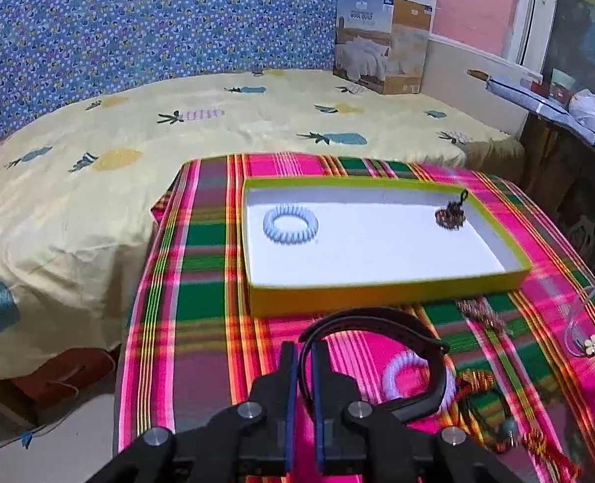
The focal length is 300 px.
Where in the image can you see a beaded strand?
(479, 314)

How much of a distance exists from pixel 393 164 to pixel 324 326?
373mm

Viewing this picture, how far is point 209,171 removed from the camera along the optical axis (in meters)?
0.37

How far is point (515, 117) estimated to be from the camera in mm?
1016

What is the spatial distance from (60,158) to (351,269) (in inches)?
29.32

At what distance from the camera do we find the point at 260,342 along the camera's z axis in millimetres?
197

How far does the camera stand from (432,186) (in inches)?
13.58

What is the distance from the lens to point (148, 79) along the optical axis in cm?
104.7

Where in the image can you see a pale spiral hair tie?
(290, 223)

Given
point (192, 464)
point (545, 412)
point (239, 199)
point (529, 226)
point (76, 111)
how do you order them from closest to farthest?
point (192, 464) < point (545, 412) < point (239, 199) < point (529, 226) < point (76, 111)

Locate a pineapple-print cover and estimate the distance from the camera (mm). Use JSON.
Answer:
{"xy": [108, 168], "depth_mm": 519}

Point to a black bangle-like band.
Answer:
(385, 321)

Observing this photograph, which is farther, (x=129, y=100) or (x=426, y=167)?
(x=129, y=100)

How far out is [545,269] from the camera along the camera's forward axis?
292 mm

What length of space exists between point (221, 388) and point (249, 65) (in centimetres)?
145.2

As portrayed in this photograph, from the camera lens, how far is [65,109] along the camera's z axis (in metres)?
0.85

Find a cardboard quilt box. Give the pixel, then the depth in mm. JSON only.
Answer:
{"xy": [381, 46], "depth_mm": 1165}

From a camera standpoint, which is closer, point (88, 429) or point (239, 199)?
point (239, 199)

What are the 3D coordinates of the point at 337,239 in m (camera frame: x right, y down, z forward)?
(0.038, -0.003, 0.287)

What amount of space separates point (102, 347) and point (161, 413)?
1.288 ft

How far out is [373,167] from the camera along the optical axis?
16.69 inches

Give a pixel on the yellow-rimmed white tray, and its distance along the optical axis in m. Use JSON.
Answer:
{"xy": [385, 289], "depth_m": 0.214}

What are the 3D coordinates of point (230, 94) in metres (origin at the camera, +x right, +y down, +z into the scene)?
(-0.245, -0.543, 1.006)
